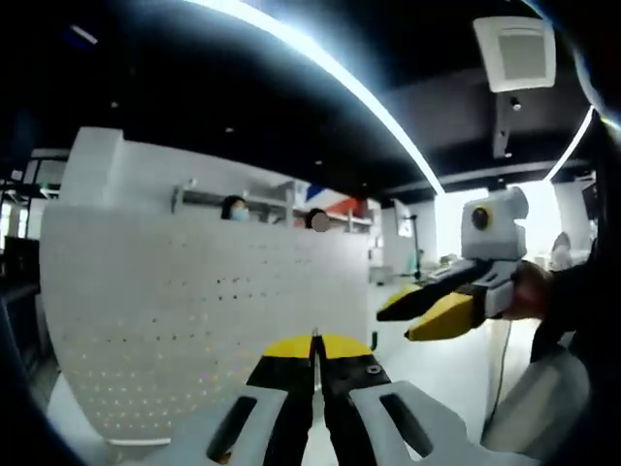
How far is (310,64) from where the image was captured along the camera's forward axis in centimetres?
160.8

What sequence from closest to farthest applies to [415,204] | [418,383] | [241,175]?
[418,383]
[241,175]
[415,204]

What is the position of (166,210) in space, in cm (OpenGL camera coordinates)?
(-185.0, 34.5, -210.1)

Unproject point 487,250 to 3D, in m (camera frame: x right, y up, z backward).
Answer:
(0.167, -0.013, -0.146)

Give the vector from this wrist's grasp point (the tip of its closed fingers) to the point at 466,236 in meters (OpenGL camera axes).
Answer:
(0.162, 0.052, -0.049)

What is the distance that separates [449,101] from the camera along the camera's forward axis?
1.923 m

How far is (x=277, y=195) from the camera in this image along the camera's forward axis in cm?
318.6

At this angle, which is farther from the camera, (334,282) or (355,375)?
(334,282)

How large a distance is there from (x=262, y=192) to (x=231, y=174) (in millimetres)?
605

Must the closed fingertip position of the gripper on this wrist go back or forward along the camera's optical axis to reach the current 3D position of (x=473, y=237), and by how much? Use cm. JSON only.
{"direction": "forward", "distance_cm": 3.8}

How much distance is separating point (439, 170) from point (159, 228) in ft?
16.330

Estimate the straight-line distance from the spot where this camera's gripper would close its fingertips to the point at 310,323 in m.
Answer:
0.296

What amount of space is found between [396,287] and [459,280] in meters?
1.804

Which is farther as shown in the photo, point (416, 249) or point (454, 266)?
point (416, 249)

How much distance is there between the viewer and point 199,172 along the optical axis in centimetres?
246.5

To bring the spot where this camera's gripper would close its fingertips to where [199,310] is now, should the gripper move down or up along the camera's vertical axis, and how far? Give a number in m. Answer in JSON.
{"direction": "down", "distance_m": 0.050}

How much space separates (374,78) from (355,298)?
8.063 ft

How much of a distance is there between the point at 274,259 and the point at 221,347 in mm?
170

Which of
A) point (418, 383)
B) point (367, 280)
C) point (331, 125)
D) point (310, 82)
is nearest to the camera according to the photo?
point (418, 383)

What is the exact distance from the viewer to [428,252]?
4694mm

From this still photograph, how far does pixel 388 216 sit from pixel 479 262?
533.1 cm

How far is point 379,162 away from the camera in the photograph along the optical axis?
376.3cm

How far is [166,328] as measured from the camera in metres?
0.202

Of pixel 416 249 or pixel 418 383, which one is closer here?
pixel 418 383

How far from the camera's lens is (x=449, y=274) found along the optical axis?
0.160 meters

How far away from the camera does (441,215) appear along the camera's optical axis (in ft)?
15.259

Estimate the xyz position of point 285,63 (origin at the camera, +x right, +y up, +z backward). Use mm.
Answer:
(-289, 1798, -1558)
